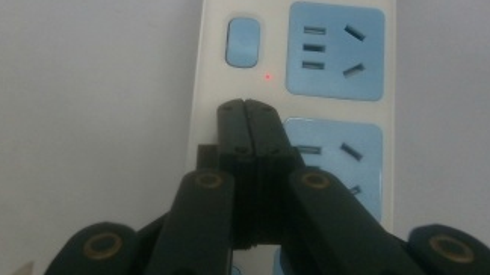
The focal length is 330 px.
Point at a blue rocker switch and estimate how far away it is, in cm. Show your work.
Position in the image: (242, 40)
Edge pixels: (242, 17), (242, 67)
Size in the image = 67 - 17 = 50 px
Real size ≈ 1.8 cm
Depth = focal length × real size / size in the image = 330 × 1.8 / 50 = 11.9 cm
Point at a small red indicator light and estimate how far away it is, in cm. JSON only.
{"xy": [268, 76], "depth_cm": 11.4}
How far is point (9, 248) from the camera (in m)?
0.13
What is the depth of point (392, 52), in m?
0.12
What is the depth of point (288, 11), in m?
0.12
